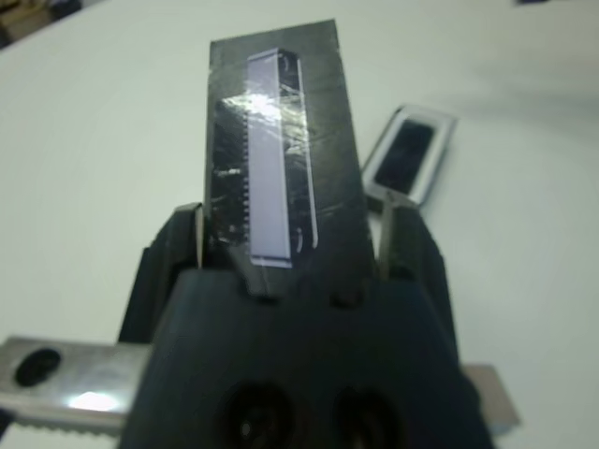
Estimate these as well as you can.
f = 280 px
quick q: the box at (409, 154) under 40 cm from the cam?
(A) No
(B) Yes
B
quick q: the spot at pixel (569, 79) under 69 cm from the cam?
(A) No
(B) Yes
B
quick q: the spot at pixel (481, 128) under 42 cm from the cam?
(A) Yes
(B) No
A
